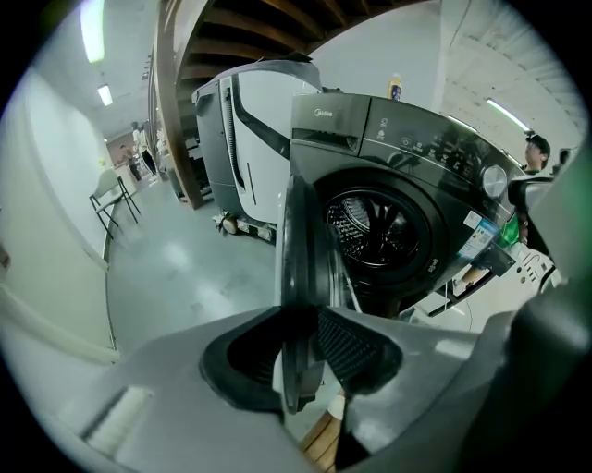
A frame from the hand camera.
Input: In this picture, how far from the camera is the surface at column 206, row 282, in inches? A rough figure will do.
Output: 30 in
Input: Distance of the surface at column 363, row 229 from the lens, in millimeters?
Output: 792 mm
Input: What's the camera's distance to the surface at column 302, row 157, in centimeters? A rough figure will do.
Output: 36 cm
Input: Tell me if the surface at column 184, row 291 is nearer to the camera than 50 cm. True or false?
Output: false
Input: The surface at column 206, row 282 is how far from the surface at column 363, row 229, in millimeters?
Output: 1018 mm
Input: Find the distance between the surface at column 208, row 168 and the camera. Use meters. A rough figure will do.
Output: 0.72 m
